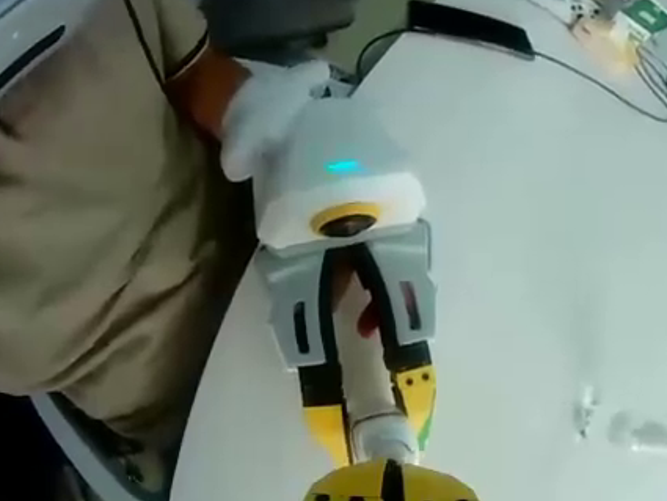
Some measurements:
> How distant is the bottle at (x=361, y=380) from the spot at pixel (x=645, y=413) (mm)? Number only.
311
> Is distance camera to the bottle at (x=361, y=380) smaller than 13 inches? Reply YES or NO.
YES
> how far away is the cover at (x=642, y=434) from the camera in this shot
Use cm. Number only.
13.0
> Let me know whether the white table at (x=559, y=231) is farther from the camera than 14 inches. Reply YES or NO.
NO
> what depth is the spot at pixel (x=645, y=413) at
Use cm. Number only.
19.9
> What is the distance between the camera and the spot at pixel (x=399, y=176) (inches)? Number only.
4.5
